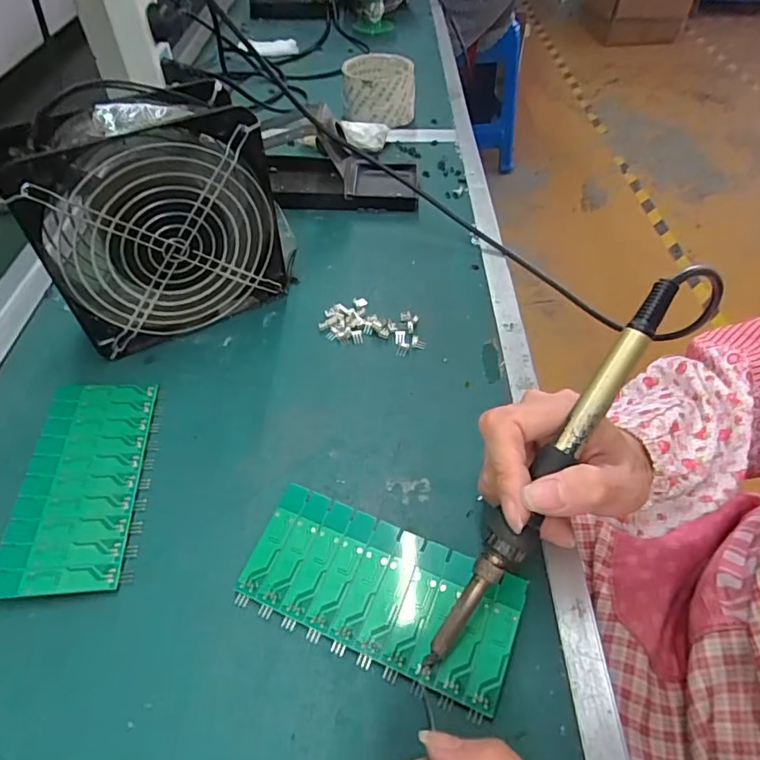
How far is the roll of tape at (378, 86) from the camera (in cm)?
61.4
